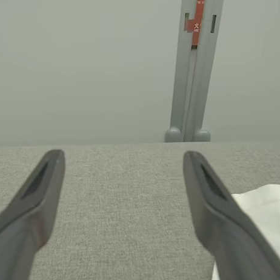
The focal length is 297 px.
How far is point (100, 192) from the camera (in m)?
0.301
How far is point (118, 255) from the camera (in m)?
0.232
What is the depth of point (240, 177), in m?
0.325
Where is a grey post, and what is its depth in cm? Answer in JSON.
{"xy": [196, 57], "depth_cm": 64.6}
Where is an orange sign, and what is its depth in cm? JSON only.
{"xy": [198, 12], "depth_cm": 60.3}
